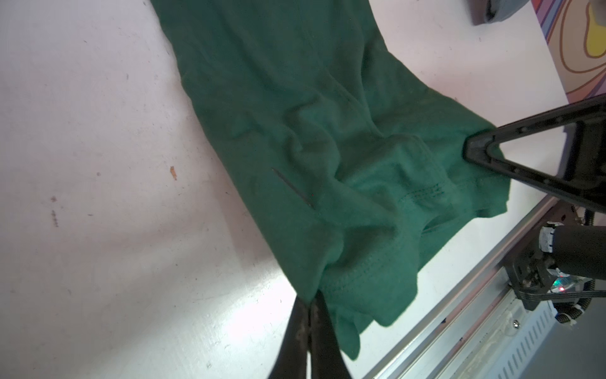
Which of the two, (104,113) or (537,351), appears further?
(537,351)

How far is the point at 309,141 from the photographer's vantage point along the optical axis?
159mm

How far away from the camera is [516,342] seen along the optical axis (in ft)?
0.855

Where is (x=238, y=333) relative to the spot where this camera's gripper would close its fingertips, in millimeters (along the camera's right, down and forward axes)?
(-48, 52, 63)

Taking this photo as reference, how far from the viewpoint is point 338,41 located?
19.7 cm

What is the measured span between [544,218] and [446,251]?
20.9cm

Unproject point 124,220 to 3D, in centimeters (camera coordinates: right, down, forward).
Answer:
(-12.0, 2.2, 14.2)

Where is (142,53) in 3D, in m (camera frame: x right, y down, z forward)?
(-0.120, -0.092, 0.157)

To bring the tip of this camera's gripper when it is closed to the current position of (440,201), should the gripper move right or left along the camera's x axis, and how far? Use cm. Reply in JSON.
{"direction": "right", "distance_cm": 9.9}

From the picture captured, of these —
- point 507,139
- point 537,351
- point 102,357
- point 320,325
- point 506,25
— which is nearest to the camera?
point 320,325

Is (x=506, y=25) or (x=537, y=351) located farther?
(x=506, y=25)

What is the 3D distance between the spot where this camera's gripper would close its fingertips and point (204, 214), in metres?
0.103

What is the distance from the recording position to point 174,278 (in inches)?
5.81

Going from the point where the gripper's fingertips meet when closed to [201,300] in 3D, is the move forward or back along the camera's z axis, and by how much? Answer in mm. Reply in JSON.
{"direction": "forward", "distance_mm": 58}

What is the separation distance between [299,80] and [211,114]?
0.075 metres

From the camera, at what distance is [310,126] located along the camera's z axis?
0.530ft

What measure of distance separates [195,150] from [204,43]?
0.263ft

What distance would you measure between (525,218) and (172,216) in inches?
17.55

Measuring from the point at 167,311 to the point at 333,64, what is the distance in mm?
224

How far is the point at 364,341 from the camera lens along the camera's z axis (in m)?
0.194

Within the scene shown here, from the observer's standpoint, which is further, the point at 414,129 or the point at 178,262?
the point at 414,129

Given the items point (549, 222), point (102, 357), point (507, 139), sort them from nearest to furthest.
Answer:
point (102, 357) < point (507, 139) < point (549, 222)

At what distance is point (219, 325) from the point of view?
15.4 centimetres

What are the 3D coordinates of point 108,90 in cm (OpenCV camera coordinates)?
(-13.6, -6.2, 14.7)

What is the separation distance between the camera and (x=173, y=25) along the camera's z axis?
162mm

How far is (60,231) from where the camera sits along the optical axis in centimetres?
13.0

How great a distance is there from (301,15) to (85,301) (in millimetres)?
257
